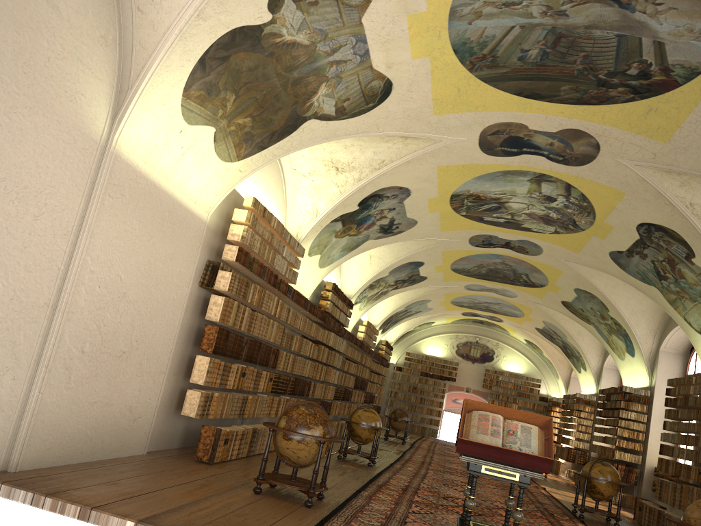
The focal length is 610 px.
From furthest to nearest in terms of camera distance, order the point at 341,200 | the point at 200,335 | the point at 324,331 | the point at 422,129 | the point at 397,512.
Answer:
the point at 324,331 → the point at 341,200 → the point at 422,129 → the point at 200,335 → the point at 397,512

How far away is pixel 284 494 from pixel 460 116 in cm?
762

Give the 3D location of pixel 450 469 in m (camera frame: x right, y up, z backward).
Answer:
(3.11, -6.03, -18.85)

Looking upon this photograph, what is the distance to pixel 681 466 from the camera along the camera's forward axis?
1433 centimetres

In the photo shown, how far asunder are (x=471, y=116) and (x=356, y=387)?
16592 millimetres

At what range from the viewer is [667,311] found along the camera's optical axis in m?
17.1

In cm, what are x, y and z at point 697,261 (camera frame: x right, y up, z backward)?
(793, 32, -1388)

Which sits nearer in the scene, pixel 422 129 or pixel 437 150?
pixel 422 129

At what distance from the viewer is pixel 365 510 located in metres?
9.22

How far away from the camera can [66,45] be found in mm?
6743

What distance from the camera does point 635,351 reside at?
21276mm

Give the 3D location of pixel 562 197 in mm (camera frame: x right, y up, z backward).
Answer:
(5261, 1925, -15071)

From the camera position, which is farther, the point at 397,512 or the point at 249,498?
the point at 397,512

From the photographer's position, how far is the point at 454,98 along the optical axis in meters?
11.2

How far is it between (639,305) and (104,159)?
58.6 ft

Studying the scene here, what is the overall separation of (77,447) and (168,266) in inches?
118

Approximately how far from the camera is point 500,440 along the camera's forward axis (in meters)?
8.16

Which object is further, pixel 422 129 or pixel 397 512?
pixel 422 129

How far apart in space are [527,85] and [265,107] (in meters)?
4.56

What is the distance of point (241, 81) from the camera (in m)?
8.93

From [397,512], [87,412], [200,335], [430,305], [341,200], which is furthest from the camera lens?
[430,305]

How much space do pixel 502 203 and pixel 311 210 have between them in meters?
5.32

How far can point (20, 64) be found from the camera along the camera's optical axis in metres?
6.17
